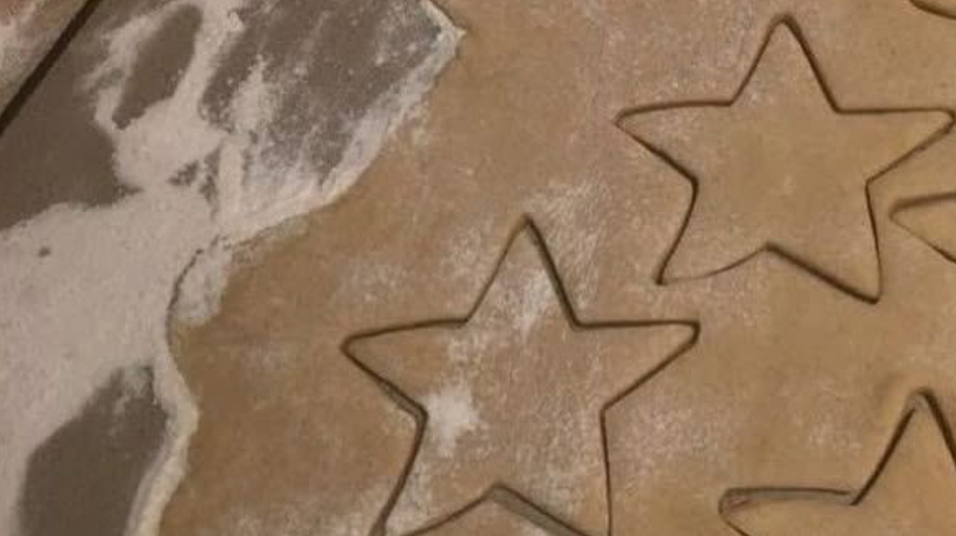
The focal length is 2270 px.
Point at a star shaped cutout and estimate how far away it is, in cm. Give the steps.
Position in the image: (512, 402)
Opposite edges: (374, 533), (693, 326)
Size in the image = sqrt((693 - 374)**2 + (533 - 326)**2) = 380 px
Real size ~ 7.9 cm
Depth = focal length * real size / size in the image = 2270 * 7.9 / 380 = 47.2 cm
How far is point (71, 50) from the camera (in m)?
0.527
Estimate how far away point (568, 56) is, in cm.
50.8
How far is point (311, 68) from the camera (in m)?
0.520
